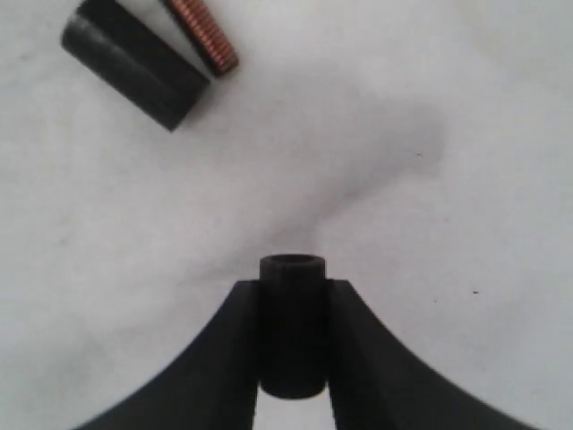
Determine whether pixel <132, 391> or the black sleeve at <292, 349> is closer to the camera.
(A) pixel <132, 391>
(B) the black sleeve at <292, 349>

B

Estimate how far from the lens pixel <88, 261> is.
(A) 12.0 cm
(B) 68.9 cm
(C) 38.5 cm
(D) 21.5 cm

A

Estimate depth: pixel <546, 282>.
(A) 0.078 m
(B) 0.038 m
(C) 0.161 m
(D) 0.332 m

C

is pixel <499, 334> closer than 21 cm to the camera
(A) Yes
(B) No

A

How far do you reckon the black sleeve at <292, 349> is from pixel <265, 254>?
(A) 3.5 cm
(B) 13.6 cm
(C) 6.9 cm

A

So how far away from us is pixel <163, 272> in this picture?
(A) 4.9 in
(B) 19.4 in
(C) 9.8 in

A

